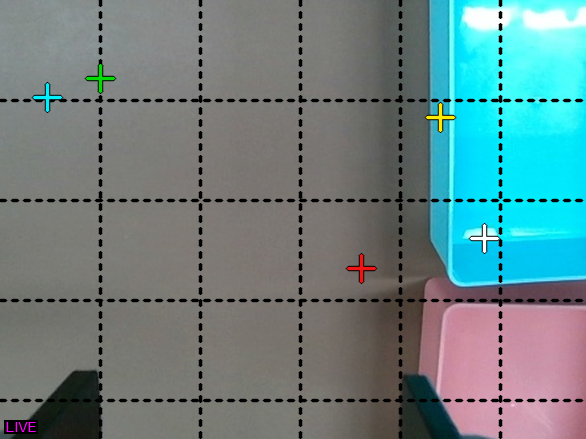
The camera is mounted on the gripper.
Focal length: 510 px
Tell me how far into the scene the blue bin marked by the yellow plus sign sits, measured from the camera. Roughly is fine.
493 millimetres
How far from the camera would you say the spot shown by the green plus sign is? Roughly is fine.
537 millimetres
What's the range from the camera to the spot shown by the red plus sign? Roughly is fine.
589 millimetres
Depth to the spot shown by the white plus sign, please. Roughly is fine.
582 millimetres
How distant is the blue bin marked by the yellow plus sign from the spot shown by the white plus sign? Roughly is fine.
166 millimetres
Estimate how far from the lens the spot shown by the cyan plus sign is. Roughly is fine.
541 millimetres
